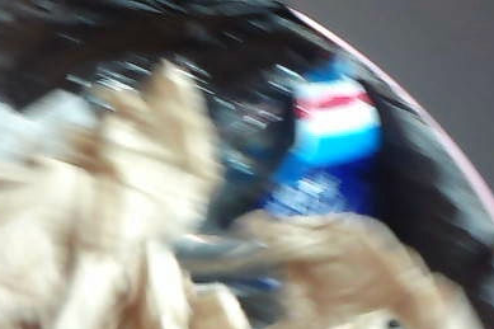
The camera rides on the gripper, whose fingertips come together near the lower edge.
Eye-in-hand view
The off-center distance of the blue packet located at (330, 141) from the gripper centerline is 3.5 cm right.
The side-to-side move that centers the gripper on the trash can located at (438, 154) is 8.3 cm right.
